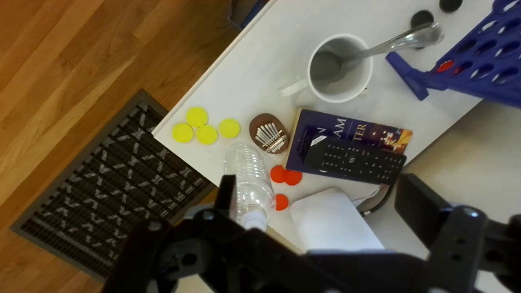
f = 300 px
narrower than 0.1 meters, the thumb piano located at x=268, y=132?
Yes
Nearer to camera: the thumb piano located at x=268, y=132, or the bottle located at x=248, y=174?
The bottle
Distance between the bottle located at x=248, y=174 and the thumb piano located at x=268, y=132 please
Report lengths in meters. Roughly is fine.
0.11 meters
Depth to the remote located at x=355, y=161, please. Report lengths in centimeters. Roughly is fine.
46 centimeters
